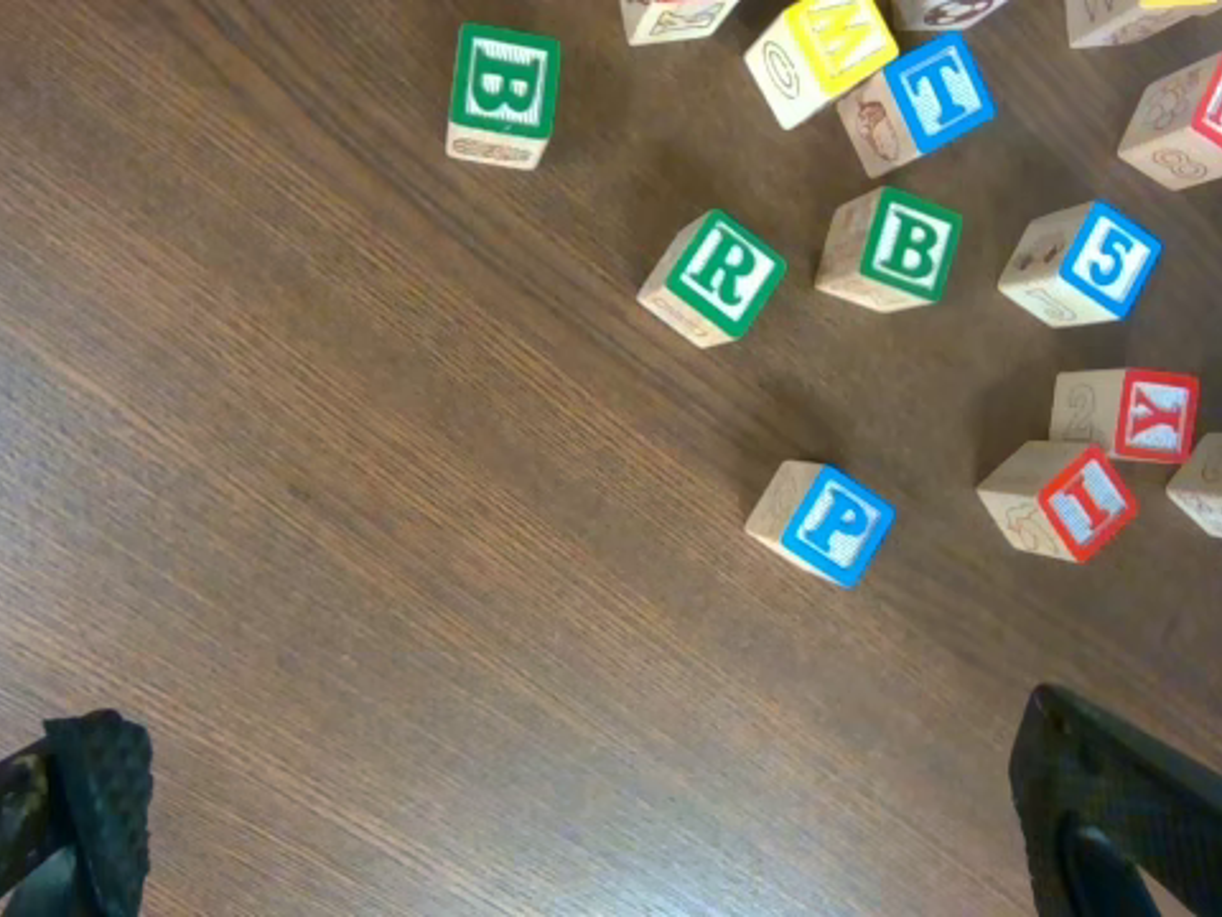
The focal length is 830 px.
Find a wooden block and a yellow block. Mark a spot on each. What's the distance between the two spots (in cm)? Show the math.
Wooden block: at (1055, 497), depth ≈ 27.7 cm
Yellow block: at (828, 36), depth ≈ 25.6 cm
Gap in the image plane ≈ 16.7 cm
Depth gap = 27.7 - 25.6 = 2.1 cm
Straight-line distance = √(gap in the image plane² + depth gap²) = √(16.7² + 2.1²) = 16.8 cm
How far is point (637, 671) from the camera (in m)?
0.290
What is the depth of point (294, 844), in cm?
27.4
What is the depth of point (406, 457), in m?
0.273
